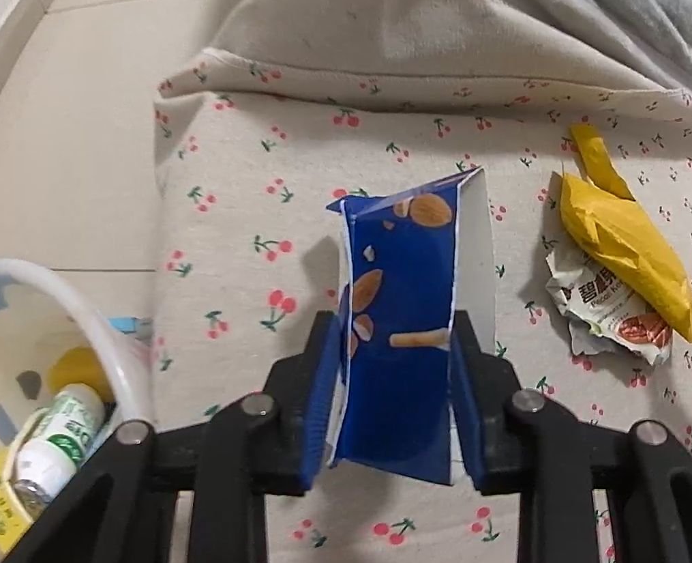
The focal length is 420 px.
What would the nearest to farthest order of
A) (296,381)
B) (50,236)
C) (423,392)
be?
(296,381)
(423,392)
(50,236)

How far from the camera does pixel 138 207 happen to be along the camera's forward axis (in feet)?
1.67

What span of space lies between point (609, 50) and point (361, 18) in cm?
15.8

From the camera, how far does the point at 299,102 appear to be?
20.9 centimetres

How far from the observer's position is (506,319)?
0.19m

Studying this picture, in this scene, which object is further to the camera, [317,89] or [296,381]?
[317,89]

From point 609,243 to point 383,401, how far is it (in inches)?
5.78

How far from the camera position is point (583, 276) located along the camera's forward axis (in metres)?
0.20

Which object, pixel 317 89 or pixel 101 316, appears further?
pixel 317 89

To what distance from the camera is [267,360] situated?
0.17 meters

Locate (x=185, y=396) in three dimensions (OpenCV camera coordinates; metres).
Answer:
(-0.066, 0.048, 0.158)

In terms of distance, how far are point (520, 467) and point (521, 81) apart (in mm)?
204

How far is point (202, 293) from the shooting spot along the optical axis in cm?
17.2

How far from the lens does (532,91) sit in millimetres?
207

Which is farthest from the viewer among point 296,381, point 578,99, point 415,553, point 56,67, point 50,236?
point 56,67

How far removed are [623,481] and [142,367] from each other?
0.571 ft

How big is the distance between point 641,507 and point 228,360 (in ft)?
0.50

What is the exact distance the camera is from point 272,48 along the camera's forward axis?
7.04 inches

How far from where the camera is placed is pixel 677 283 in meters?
0.18

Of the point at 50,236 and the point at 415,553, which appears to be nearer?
the point at 415,553

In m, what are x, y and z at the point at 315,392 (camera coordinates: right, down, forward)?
(-0.007, 0.023, 0.084)

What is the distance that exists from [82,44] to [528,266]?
0.83 m

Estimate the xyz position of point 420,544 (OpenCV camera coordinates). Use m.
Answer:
(0.028, 0.114, 0.153)
